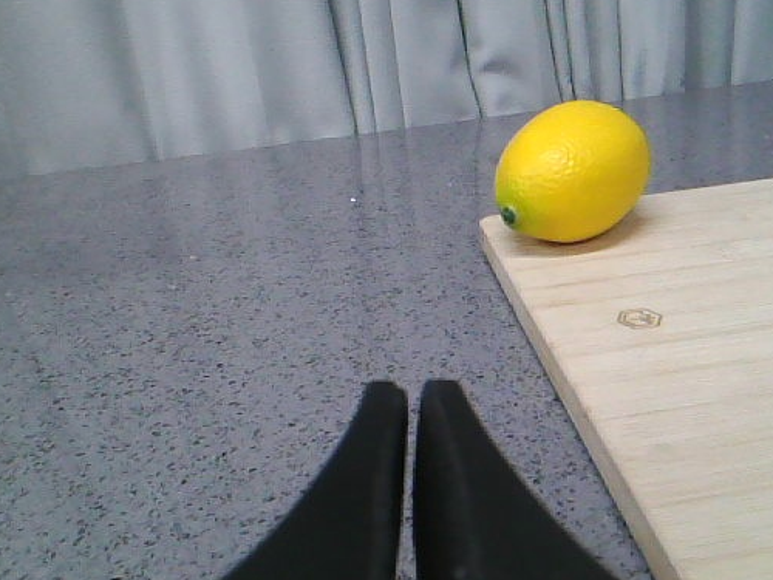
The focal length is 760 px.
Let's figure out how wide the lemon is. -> 7.5 cm
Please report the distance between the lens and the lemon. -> 34.9 cm
